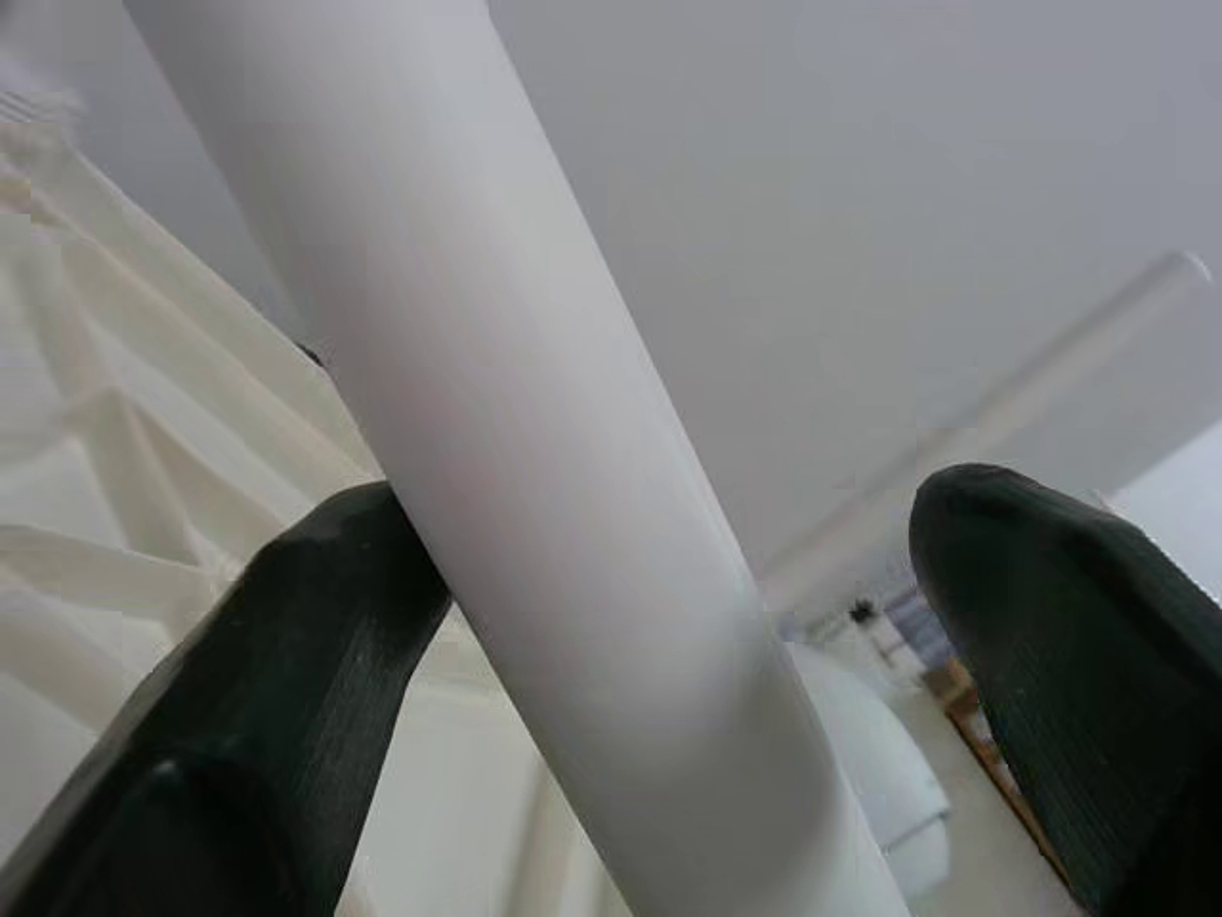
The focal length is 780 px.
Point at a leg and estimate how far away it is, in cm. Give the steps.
Location: (552, 478)
Endpoints: (411, 517), (660, 378)
Size in pixels = √((660 - 411)² + (517 - 378)²) = 285 px
Physical size ≈ 2.9 cm
Depth = focal length × physical size / size in pixels = 780 × 2.9 / 285 = 7.9 cm
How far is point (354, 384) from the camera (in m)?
0.07
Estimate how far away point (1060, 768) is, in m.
0.07
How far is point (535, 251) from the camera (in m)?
0.07
